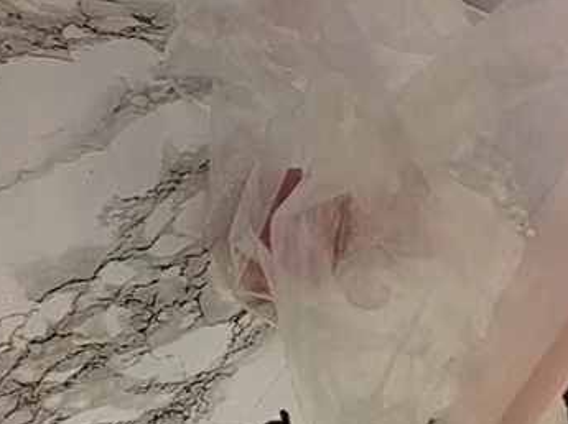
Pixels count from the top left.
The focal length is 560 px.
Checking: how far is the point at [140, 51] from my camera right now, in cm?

From the lens, the point at [140, 51] is about 34.2 centimeters away.

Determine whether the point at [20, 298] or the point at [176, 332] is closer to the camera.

Of the point at [20, 298] and the point at [176, 332], nearest the camera position is the point at [20, 298].

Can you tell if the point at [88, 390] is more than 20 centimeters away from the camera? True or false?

true

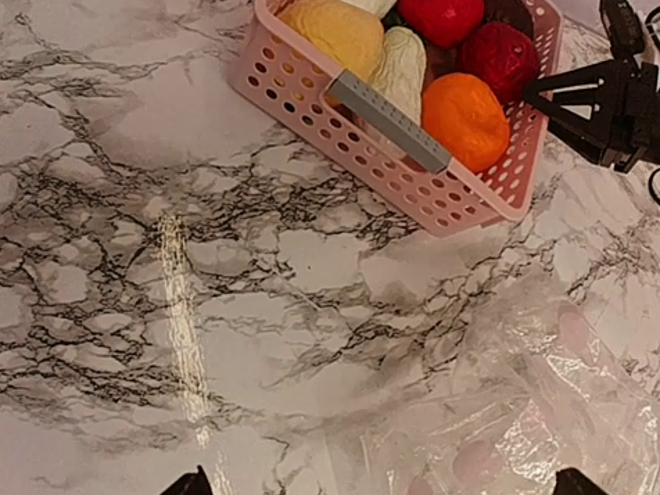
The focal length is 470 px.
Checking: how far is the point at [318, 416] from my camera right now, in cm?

From the lens, the point at [318, 416] is about 27.0 centimeters away.

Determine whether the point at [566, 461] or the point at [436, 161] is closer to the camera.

Of the point at [566, 461] and the point at [436, 161], nearest the camera position is the point at [566, 461].

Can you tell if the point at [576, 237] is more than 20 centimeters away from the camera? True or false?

true

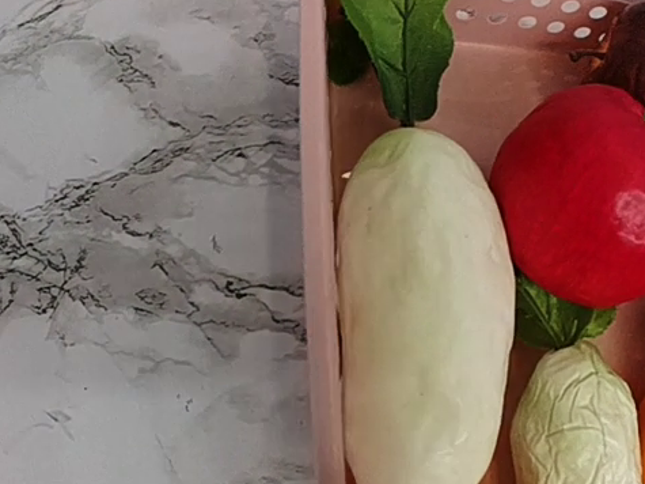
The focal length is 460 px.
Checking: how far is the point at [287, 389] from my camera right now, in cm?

From the lens, the point at [287, 389] is about 17.6 centimeters away.

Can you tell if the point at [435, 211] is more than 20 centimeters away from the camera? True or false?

false

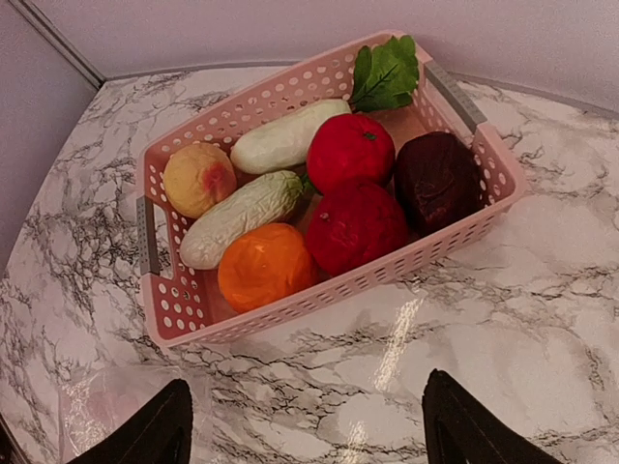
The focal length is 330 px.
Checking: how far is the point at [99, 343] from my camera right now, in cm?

From the lens, the point at [99, 343] is about 34.4 centimeters away.

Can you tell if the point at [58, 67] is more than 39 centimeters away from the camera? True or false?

true

